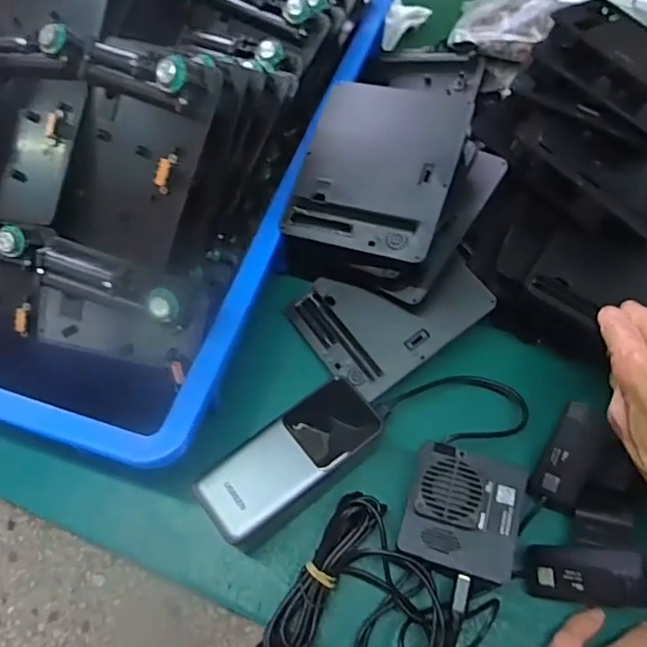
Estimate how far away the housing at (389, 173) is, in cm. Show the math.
Edge pixels: (406, 89), (354, 252)
Physical size ≈ 12.7 cm
Apparent size = √((406 − 354)² + (252 − 89)²) = 171 px
Focal length ≈ 550 px
Depth = focal length × physical size / apparent size = 550 × 12.7 / 171 = 40.8 cm
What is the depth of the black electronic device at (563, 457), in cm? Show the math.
Edge pixels: (595, 409), (547, 507)
Physical size ≈ 7.5 cm
Apparent size = √((595 − 547)² + (507 − 409)²) = 109 px
Depth = focal length × physical size / apparent size = 550 × 7.5 / 109 = 37.8 cm
